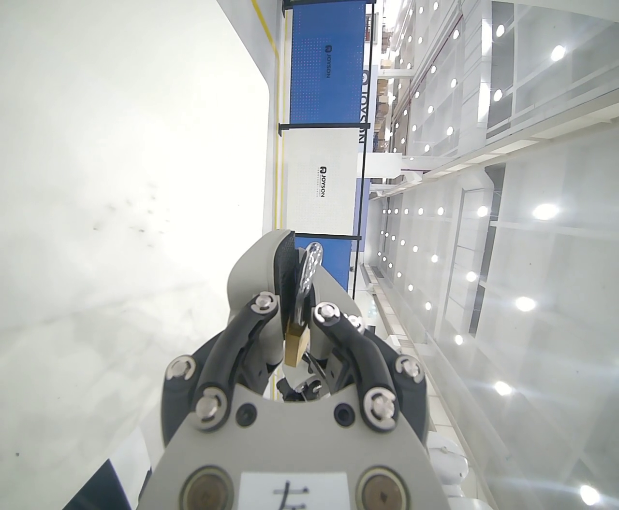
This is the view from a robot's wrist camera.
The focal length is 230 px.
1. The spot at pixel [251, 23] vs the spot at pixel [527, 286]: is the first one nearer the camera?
yes
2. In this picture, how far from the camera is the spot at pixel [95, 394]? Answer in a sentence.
From the look of it, the spot at pixel [95, 394] is 0.22 m from the camera.
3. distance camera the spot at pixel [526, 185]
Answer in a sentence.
From where the picture was taken, the spot at pixel [526, 185] is about 5.16 m away.
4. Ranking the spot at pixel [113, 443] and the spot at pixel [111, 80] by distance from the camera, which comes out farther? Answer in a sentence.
Comparing the spot at pixel [111, 80] and the spot at pixel [113, 443], the more distant object is the spot at pixel [113, 443].
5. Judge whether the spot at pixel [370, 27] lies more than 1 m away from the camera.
yes
